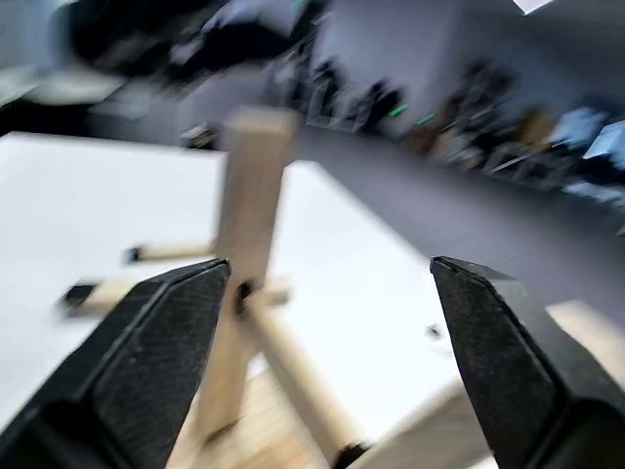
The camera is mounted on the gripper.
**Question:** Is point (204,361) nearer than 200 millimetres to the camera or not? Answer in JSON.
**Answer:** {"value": true}

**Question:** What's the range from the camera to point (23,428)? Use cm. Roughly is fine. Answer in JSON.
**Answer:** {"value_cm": 4}

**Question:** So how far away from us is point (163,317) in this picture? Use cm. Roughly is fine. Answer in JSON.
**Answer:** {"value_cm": 7}

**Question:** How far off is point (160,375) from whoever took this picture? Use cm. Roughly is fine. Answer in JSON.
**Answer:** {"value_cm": 6}

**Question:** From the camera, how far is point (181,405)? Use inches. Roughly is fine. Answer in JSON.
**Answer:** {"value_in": 3}

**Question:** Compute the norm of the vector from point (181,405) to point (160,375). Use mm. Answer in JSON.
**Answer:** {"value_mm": 13}

